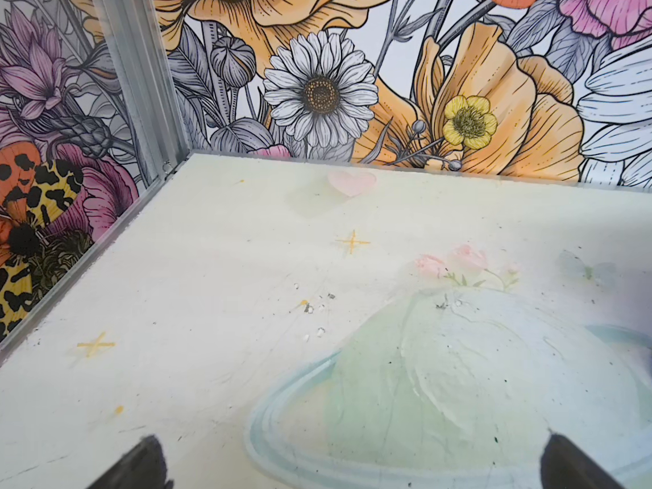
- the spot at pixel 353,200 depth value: 37.6 cm.
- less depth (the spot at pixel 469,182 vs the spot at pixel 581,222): The spot at pixel 581,222.
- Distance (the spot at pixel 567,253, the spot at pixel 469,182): 12.4 cm.
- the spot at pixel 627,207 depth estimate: 35.4 cm.
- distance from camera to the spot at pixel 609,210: 35.1 cm.
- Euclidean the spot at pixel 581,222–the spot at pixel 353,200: 21.6 cm.
